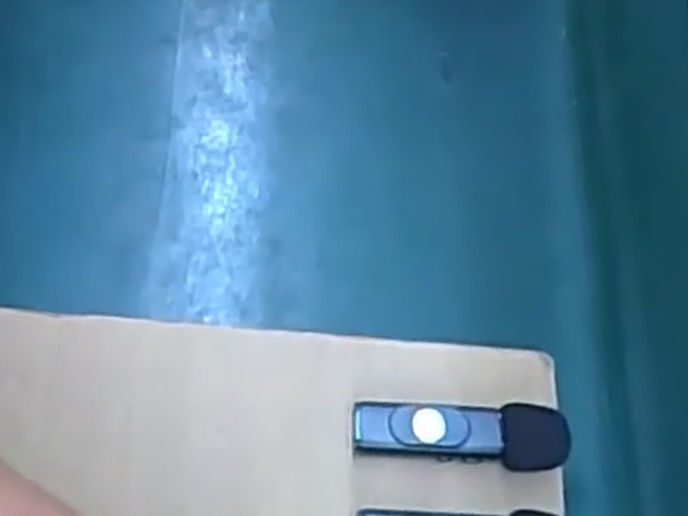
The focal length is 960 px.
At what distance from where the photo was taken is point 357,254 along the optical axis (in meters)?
0.34

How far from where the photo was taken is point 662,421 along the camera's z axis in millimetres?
341

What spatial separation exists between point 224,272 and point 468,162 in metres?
0.10

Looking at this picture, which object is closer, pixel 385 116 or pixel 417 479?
pixel 417 479

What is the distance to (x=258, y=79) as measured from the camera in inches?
13.98

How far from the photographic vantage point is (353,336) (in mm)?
326

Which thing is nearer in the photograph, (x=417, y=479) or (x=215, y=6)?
(x=417, y=479)

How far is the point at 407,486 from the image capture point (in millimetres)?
312

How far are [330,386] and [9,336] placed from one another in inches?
4.17

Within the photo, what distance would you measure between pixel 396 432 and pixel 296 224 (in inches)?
3.13

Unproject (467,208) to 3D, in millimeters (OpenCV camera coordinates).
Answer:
(43, -19, 349)

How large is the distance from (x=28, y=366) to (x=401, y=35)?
0.18 metres

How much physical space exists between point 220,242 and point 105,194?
45mm

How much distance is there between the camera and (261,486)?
1.024 feet

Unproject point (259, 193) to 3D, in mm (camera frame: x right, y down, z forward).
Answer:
(-31, -24, 342)

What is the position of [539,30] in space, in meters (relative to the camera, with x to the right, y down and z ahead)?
(0.075, -0.090, 0.374)

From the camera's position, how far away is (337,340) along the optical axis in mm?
324

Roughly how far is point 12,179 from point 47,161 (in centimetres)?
1.4

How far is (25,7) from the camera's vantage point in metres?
0.35

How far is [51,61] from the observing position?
345mm
